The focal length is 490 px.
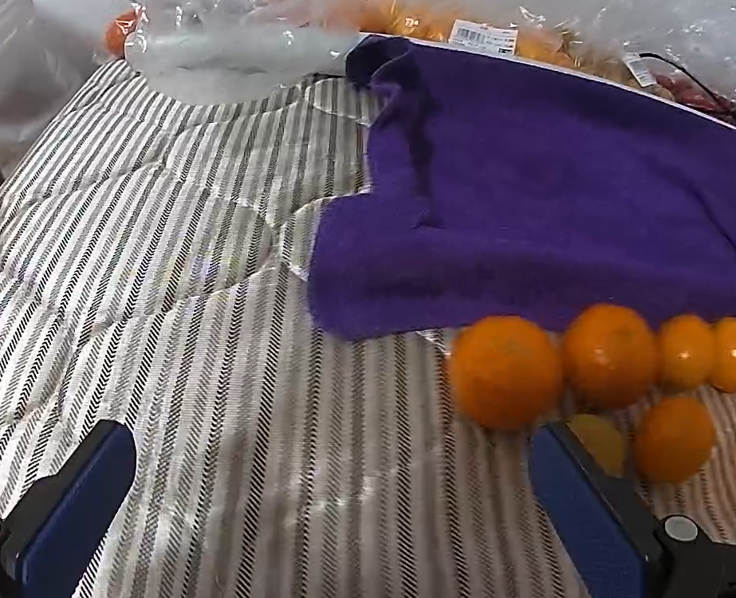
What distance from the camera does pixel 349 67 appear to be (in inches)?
11.84

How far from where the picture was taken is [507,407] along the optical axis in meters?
0.153

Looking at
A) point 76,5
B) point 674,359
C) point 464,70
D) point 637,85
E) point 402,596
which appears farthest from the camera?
point 76,5

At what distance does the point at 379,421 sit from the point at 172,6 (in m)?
0.236

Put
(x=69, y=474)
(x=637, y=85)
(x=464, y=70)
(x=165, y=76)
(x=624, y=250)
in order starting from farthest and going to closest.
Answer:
(x=637, y=85) → (x=464, y=70) → (x=624, y=250) → (x=165, y=76) → (x=69, y=474)

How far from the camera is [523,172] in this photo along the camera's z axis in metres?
0.271

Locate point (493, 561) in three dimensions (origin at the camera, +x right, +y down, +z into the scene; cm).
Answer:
(4.0, 8.2, 13.5)

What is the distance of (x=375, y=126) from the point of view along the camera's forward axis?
219 millimetres

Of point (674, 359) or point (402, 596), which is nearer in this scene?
point (402, 596)

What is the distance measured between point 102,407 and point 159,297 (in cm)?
5.5

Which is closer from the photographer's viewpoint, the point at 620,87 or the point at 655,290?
the point at 655,290

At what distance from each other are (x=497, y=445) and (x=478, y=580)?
0.049m

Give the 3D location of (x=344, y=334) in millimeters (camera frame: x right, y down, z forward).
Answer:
(-9, 13, 184)

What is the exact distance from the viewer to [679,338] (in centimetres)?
17.5

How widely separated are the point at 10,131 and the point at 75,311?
0.318m

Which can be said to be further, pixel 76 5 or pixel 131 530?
pixel 76 5

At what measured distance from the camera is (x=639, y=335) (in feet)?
0.542

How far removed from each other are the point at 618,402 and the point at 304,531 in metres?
0.120

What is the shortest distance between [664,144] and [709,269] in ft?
0.462

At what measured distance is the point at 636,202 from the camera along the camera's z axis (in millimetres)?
269

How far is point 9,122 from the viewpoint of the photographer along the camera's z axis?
345 mm

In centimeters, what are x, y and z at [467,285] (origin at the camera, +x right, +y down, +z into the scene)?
(3.7, -0.5, 18.1)

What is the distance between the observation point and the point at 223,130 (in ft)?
0.908
